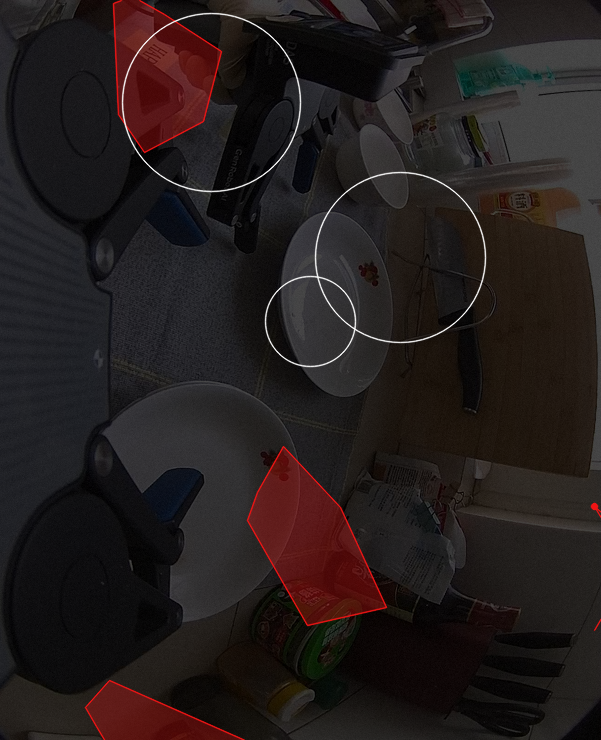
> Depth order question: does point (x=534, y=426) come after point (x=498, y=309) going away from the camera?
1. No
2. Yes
1. No
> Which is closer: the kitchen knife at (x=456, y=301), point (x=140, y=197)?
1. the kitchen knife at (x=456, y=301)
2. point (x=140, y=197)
2. point (x=140, y=197)
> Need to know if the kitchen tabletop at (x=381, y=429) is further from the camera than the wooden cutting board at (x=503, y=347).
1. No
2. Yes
2. Yes
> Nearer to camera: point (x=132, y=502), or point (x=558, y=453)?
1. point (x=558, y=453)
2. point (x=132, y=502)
2. point (x=132, y=502)
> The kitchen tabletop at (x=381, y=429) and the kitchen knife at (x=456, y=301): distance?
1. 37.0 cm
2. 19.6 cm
2. 19.6 cm
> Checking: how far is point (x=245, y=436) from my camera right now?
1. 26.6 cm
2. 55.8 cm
1. 26.6 cm
